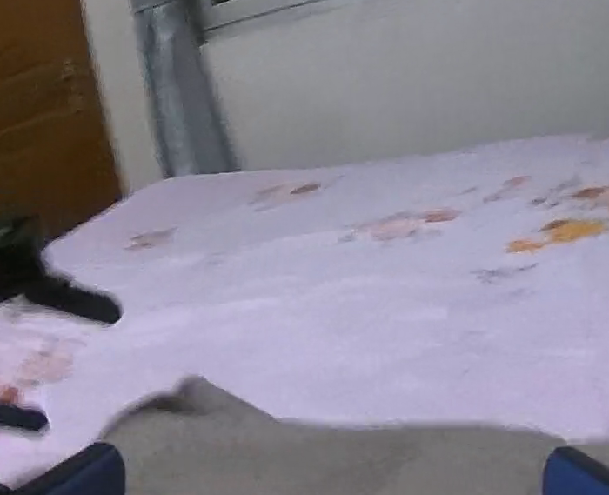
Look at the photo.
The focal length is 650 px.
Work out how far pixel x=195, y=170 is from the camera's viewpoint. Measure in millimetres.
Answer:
Approximately 1854 millimetres.
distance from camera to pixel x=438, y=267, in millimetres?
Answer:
Approximately 608 millimetres.
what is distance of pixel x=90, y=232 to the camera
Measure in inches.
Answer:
Approximately 46.9 inches.
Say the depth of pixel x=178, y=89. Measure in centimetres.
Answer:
Approximately 181.7 centimetres.
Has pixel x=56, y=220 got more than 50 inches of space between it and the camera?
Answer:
Yes.
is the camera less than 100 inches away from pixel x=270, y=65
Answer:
Yes.
